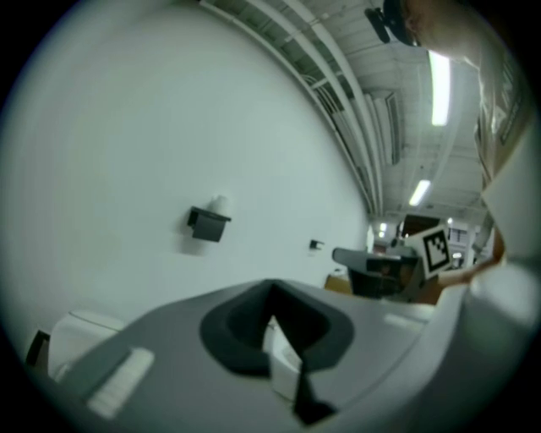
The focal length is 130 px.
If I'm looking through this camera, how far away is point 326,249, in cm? 157.0 cm
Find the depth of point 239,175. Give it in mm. 686 mm
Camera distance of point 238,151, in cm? 66.3 cm
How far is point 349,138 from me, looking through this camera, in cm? 141.7 cm
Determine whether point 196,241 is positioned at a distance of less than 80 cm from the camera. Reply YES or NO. YES
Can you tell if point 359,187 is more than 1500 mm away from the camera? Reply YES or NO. YES
